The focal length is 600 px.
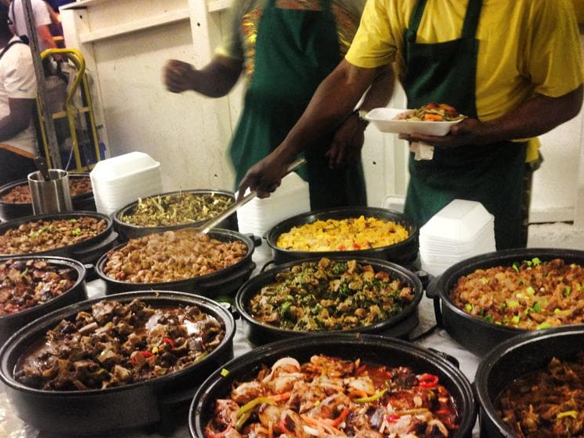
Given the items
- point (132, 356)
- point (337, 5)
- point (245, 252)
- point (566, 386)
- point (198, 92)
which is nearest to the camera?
point (566, 386)

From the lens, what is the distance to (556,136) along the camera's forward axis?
3.03 meters

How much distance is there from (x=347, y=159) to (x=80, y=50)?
2.75m

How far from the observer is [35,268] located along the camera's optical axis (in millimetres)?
2428

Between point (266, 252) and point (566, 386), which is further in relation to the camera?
point (266, 252)

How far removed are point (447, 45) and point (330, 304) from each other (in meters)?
1.28

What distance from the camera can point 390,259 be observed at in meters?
2.25

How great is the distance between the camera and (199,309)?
1957 millimetres

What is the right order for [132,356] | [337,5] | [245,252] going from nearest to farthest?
[132,356] < [245,252] < [337,5]

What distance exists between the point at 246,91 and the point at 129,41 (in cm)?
155

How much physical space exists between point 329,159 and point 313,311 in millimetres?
1462

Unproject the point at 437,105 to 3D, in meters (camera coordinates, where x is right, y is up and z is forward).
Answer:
(0.59, 0.46, 2.41)

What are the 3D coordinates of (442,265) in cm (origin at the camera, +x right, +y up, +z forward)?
(54, -17, 212)

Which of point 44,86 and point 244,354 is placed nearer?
point 244,354

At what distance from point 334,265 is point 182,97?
7.91ft

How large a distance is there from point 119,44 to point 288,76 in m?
1.93

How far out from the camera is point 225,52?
340cm

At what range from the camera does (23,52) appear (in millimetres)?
4811

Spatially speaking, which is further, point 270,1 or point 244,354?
point 270,1

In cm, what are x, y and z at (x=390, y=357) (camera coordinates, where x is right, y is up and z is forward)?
(26, -37, 156)

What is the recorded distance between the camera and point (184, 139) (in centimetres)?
432

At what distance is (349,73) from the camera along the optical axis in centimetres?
285

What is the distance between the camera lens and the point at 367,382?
1.45 meters
